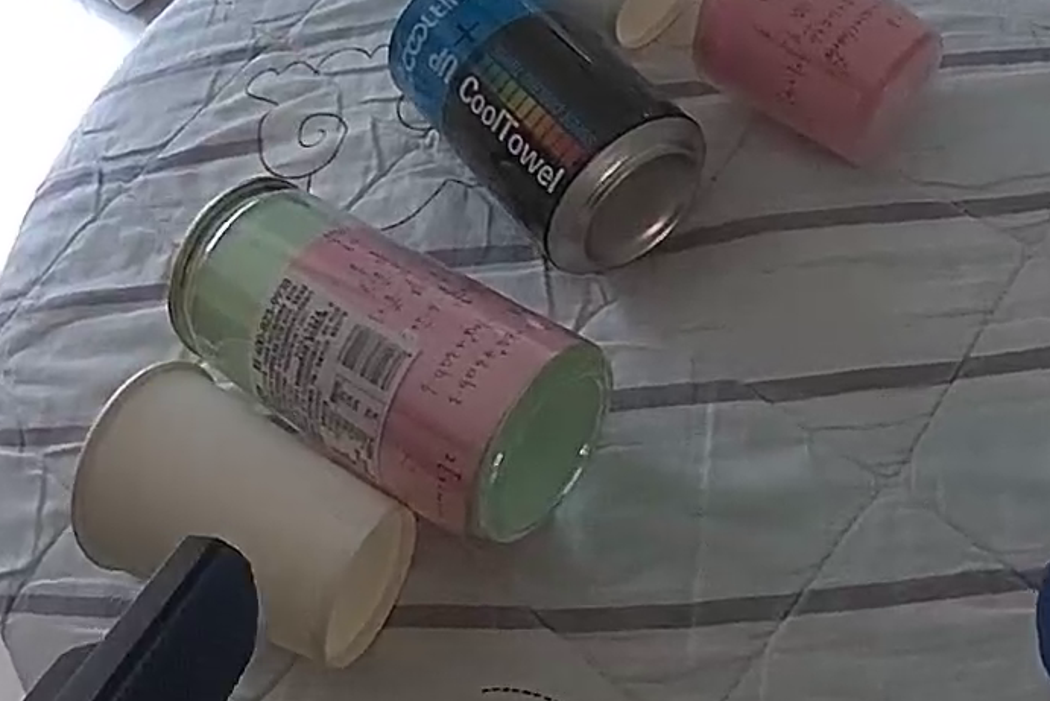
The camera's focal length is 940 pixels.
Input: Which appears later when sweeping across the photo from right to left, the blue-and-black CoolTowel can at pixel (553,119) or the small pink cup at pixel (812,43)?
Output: the blue-and-black CoolTowel can
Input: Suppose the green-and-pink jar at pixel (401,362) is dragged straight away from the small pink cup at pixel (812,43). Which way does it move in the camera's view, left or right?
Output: left
